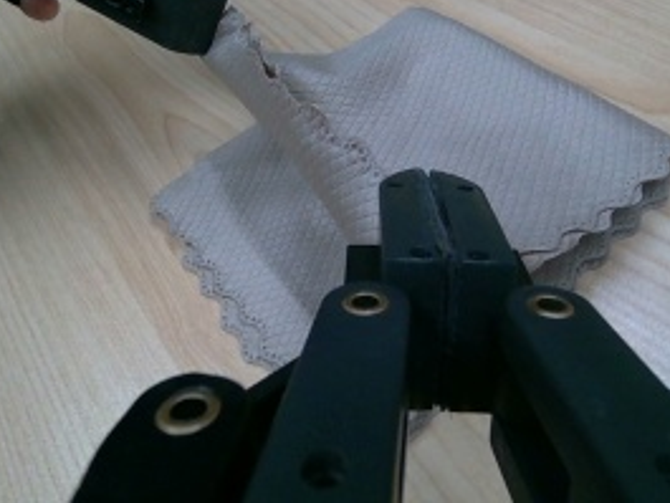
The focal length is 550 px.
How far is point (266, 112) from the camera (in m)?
0.163
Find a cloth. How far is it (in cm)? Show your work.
Location: (423, 99)
Opposite edges: (158, 214), (595, 96)
Size in pixels = sqrt((595 - 158)^2 + (214 - 96)^2) = 453 px
True size ≈ 15.1 cm
Depth = focal length * true size / size in pixels = 550 * 15.1 / 453 = 18.3 cm
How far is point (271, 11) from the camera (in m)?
0.261
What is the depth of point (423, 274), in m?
0.079
